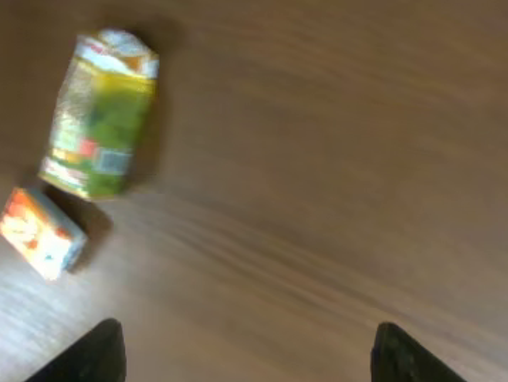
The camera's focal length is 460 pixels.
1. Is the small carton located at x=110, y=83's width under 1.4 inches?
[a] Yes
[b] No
b
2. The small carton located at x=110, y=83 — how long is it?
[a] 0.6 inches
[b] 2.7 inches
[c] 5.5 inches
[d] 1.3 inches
c
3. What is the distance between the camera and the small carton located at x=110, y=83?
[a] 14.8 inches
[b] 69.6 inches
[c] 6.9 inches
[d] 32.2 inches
a
